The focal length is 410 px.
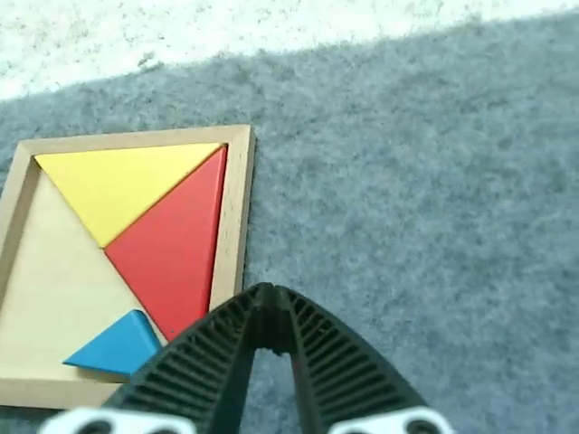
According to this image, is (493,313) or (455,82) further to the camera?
(455,82)

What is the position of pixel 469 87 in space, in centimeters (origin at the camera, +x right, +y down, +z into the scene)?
(7.4, -5.6, 17.8)

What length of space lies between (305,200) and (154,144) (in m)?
0.076

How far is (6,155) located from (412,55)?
212mm

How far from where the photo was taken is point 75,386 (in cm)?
15.8

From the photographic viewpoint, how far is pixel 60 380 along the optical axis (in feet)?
0.528

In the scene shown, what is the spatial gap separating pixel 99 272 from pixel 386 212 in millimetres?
125

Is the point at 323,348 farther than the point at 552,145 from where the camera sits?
No

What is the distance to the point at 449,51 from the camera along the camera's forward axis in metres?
0.186

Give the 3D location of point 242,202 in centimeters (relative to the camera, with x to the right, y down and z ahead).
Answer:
(-2.4, -0.6, 17.0)

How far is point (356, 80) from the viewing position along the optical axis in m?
0.191

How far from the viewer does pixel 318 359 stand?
0.305ft

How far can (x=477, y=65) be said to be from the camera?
18.1 cm

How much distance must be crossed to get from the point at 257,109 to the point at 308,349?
131 millimetres

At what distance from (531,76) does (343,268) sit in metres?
0.115

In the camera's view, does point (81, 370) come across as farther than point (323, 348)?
Yes

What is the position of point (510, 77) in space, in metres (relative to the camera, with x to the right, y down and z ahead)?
(0.090, -0.060, 0.175)

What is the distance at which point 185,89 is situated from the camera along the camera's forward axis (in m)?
0.208

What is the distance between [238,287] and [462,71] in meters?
0.135

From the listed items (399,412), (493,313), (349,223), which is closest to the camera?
(399,412)

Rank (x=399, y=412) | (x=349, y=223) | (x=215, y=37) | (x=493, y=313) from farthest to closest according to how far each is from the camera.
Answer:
(x=215, y=37) → (x=349, y=223) → (x=493, y=313) → (x=399, y=412)

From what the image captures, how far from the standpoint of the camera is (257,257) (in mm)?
169

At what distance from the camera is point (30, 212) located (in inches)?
7.68
